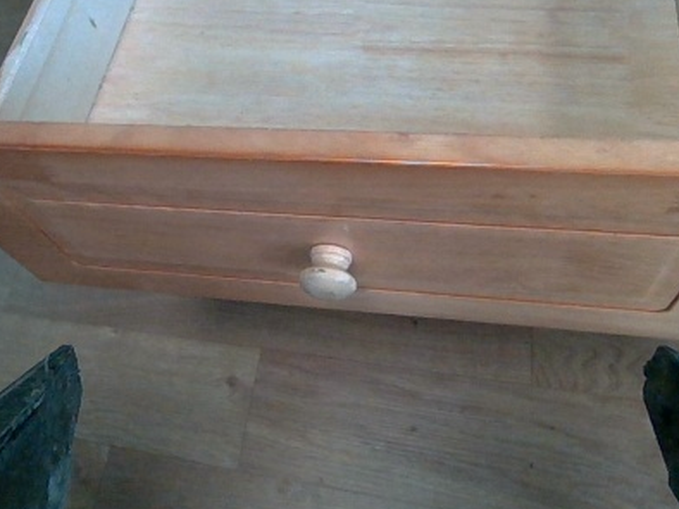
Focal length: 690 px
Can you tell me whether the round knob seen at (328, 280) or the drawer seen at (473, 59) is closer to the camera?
The round knob.
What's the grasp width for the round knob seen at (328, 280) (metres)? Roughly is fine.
0.02 m
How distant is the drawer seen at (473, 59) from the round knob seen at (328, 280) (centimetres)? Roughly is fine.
It's about 17 cm.
